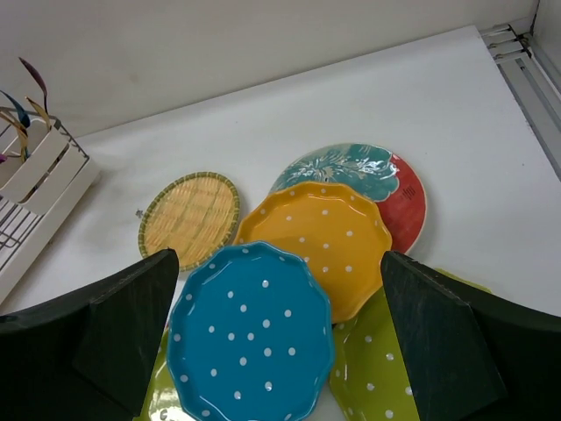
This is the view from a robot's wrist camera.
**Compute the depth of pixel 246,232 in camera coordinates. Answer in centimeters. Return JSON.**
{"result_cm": 45.5}

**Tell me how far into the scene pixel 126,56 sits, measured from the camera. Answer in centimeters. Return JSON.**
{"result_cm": 62.3}

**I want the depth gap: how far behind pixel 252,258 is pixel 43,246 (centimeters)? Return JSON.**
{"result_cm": 22.7}

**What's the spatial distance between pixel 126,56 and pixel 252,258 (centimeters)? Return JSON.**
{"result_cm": 47.5}

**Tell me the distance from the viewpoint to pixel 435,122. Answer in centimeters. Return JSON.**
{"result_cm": 50.3}

